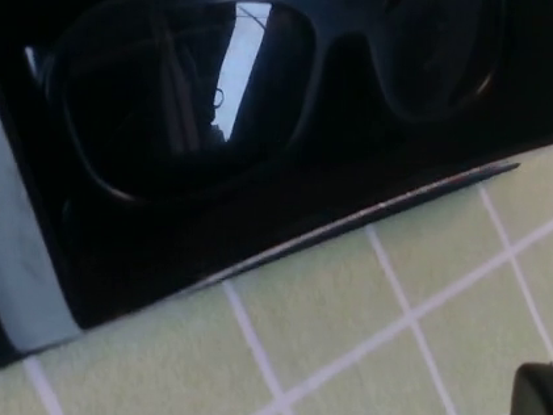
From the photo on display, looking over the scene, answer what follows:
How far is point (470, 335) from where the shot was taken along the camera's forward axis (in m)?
0.21

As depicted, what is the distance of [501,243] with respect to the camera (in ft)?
0.74

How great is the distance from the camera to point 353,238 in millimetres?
196

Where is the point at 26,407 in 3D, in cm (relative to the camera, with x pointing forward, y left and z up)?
(14.5, 4.6, -3.7)

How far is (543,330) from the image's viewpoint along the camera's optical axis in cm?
22.4

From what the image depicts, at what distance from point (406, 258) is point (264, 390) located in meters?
0.06

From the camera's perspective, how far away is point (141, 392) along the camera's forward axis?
0.16 m

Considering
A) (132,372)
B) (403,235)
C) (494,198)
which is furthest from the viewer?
(494,198)

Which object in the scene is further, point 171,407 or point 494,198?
point 494,198

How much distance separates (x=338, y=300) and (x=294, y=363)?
2.0cm

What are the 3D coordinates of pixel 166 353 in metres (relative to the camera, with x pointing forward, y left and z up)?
(0.161, 0.023, -0.030)

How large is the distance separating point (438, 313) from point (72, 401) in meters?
0.10

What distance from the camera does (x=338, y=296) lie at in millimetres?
189

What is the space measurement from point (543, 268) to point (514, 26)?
0.232ft

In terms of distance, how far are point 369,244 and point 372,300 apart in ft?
0.05

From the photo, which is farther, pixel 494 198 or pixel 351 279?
pixel 494 198

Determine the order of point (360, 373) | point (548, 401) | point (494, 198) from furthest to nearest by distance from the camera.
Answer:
point (494, 198) → point (360, 373) → point (548, 401)

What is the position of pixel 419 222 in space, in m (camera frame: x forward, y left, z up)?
(0.210, -0.038, -0.004)

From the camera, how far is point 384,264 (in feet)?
0.65

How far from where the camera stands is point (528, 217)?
0.23 m

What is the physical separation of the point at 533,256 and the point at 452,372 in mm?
50

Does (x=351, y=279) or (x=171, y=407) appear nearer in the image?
(x=171, y=407)

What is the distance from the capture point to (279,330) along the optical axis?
0.18 metres
